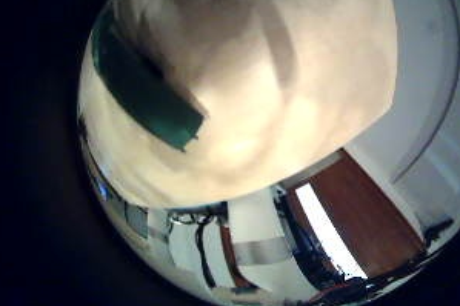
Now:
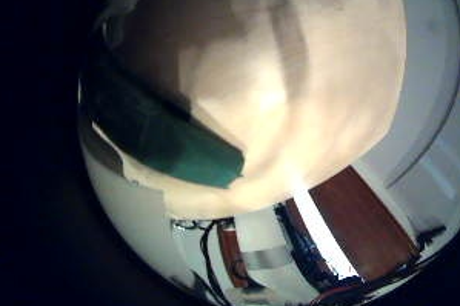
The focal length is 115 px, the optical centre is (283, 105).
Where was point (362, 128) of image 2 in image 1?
[359, 87]
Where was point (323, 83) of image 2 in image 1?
[305, 19]
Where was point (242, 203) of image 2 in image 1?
[231, 178]
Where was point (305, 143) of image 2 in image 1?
[295, 89]
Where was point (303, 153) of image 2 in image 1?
[294, 103]
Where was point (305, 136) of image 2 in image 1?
[293, 77]
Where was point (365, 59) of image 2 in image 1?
[345, 7]
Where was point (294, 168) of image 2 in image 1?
[286, 126]
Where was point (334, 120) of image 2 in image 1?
[324, 65]
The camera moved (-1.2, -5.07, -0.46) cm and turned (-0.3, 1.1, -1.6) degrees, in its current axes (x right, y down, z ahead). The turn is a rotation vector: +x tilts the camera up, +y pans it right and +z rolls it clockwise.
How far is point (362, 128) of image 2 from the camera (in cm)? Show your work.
Same point in image 1: (359, 87)
Lens distortion: too large to triangulate
Estimated depth ≈ 13.4 cm
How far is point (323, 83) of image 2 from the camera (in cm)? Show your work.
Same point in image 1: (305, 19)
Lens distortion: too large to triangulate
Estimated depth ≈ 8.0 cm
